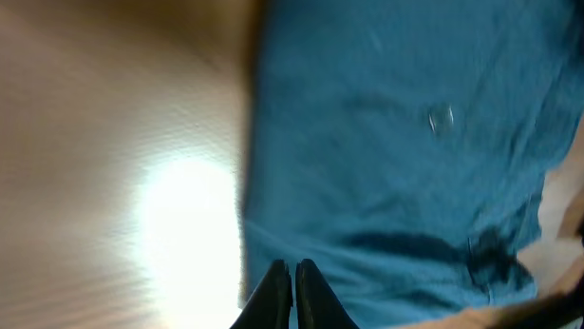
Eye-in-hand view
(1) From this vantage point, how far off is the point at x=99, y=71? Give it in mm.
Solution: The point at x=99, y=71 lies at roughly 138 mm from the camera.
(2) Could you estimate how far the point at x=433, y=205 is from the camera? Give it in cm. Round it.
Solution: Relative to the camera, the point at x=433, y=205 sits at a depth of 25 cm.
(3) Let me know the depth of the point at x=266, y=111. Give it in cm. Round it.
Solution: The distance between the lens and the point at x=266, y=111 is 17 cm.
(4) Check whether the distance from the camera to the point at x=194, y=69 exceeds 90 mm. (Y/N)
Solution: Y
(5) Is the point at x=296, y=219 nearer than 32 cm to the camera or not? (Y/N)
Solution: Y
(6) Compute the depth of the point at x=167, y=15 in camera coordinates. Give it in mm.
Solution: The estimated depth of the point at x=167, y=15 from the camera is 139 mm.
